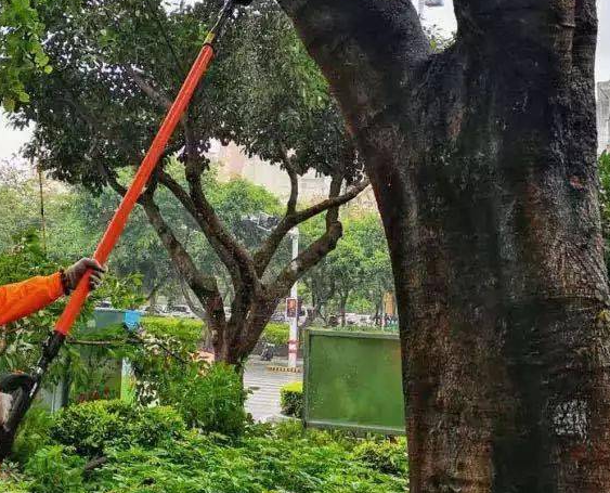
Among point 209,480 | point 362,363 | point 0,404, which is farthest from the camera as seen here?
point 362,363

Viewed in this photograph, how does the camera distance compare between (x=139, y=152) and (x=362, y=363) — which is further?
(x=139, y=152)

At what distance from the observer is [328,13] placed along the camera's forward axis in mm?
2766

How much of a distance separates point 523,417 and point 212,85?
33.8 ft

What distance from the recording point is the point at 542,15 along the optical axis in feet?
7.98

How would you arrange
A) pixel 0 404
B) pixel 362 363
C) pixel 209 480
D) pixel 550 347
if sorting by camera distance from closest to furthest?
1. pixel 550 347
2. pixel 0 404
3. pixel 209 480
4. pixel 362 363

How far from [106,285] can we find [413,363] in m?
4.45

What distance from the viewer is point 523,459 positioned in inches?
91.2

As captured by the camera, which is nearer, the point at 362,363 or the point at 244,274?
the point at 362,363

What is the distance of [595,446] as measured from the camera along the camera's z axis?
2.27 meters

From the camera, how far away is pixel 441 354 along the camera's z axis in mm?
2469

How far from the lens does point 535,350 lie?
7.57 feet

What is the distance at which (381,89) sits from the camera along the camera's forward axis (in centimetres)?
265

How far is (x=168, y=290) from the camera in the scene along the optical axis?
37791 millimetres

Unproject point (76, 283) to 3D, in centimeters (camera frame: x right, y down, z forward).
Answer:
(-86, 14, 314)

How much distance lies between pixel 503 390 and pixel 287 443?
15.2 ft

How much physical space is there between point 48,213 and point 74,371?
1135 inches

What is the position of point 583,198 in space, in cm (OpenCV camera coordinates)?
(76, -13, 244)

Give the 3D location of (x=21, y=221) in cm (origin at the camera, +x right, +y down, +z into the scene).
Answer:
(-1128, -99, 3281)

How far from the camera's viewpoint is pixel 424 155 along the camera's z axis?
99.7 inches

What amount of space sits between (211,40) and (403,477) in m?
4.04

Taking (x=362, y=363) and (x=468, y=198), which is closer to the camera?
(x=468, y=198)

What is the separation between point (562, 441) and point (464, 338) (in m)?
0.36
